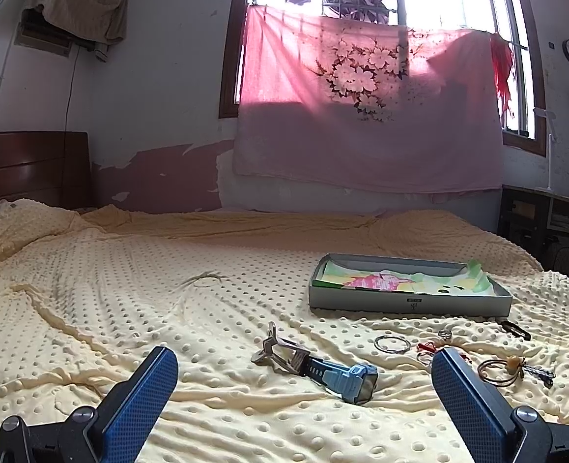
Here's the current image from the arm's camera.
point (292, 45) minus point (386, 415) depth: 109 centimetres
point (478, 212)-point (374, 278) closer to camera: Point (374, 278)
point (144, 259) depth estimate: 66 centimetres
estimated 3D distance, point (478, 212) to point (386, 415): 140 centimetres
point (153, 91) distance to camera: 142 centimetres
point (153, 91) distance from point (144, 259): 119 centimetres
viewer distance to point (427, 403): 22 centimetres
